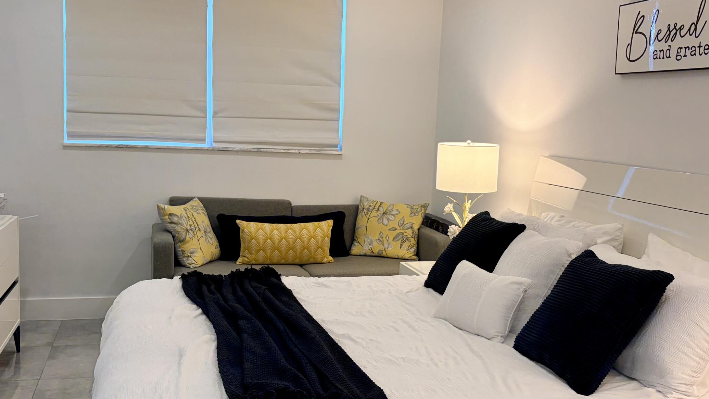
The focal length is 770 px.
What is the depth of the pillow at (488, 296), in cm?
304.5
